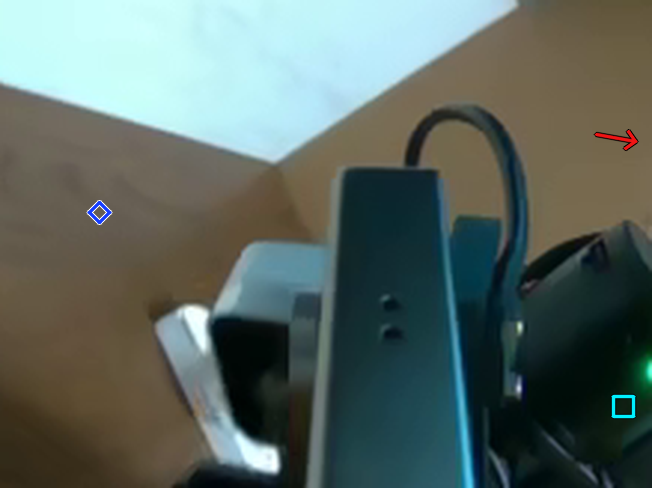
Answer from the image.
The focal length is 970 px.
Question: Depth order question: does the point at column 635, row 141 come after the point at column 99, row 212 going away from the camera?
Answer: Yes

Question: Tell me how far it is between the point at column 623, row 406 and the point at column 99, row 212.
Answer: Roughly 602 mm

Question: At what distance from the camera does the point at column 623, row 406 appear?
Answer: Roughly 265 mm

